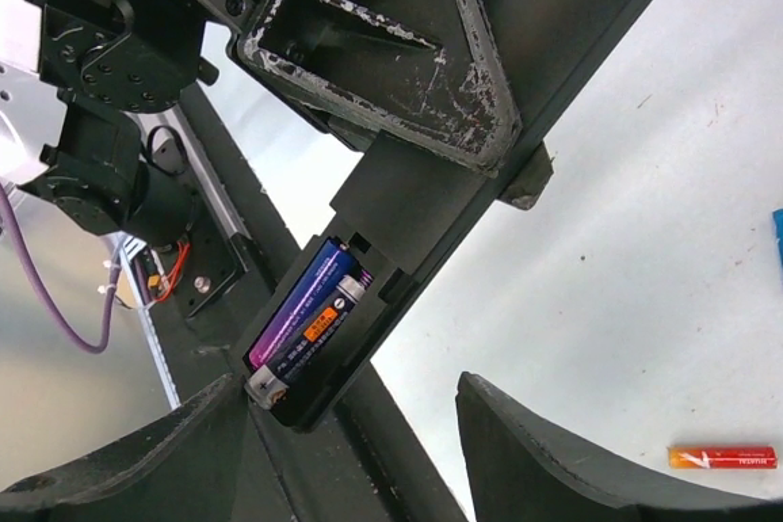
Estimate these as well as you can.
[request] which is further from the gripper's fingertips, the orange label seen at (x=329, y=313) or the red-orange battery seen at (x=682, y=456)? give the object's name.
Options: the red-orange battery | the orange label
[reply] the red-orange battery
[request] compared to the blue battery seen at (x=270, y=384), is the red-orange battery seen at (x=682, y=456) farther from or closer to the camera?
Options: closer | farther
[reply] farther
[request] How should the gripper move sideways to get away from the blue battery seen at (x=270, y=384): to the left or to the right?
Options: left | right
[reply] right
